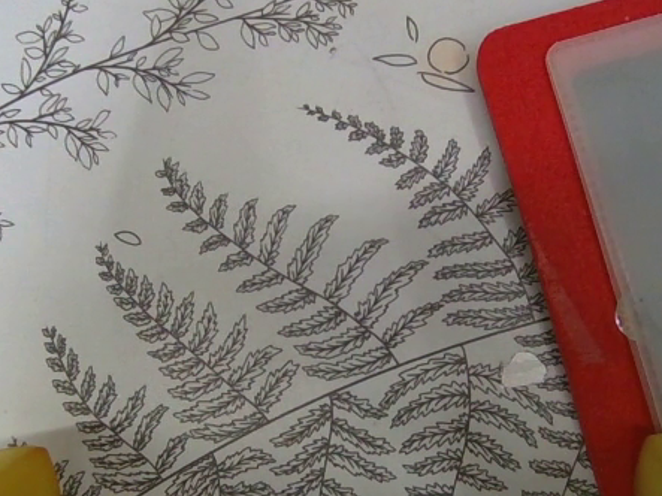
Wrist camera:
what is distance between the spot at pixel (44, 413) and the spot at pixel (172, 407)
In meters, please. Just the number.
0.024
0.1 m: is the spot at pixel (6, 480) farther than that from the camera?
no
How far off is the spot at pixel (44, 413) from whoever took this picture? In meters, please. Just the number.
0.105
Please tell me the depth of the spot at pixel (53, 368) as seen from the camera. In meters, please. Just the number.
0.106
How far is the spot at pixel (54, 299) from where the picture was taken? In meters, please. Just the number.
0.108
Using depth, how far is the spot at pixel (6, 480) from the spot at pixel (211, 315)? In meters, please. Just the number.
0.040
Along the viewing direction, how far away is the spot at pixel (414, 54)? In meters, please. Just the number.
0.108
